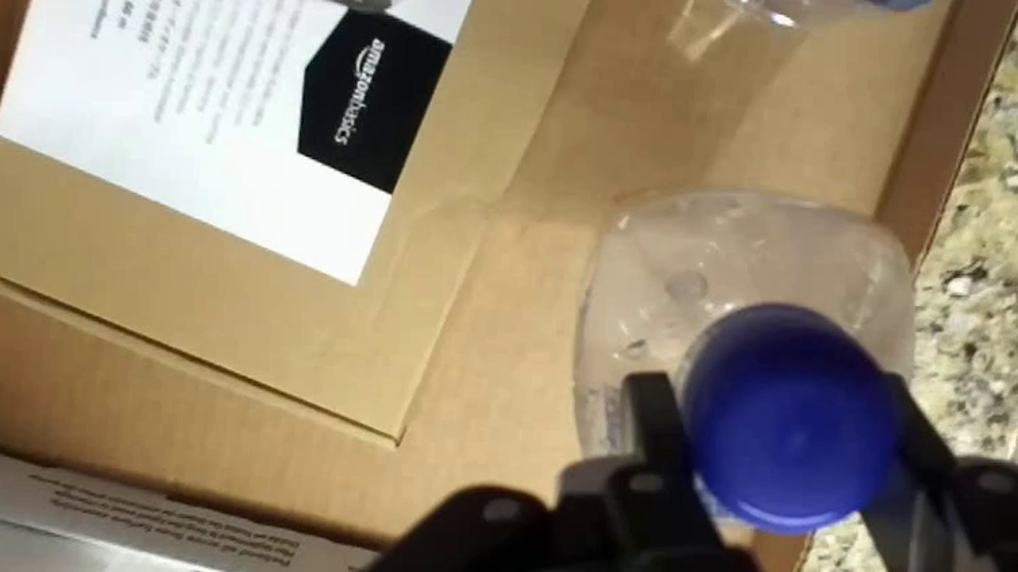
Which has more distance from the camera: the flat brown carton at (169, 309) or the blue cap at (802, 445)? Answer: flat brown carton
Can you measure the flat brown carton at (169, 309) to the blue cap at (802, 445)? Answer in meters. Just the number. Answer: 0.282
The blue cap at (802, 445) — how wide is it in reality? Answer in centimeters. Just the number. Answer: 3.3
